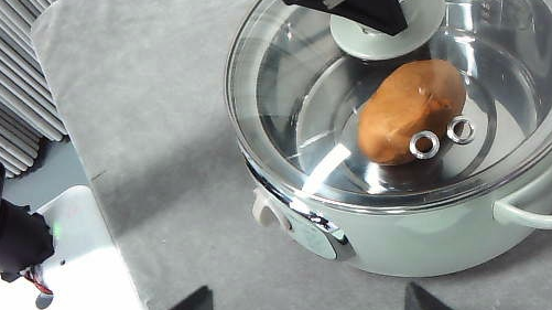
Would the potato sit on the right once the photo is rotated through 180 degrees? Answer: no
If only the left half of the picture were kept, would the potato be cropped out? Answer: yes
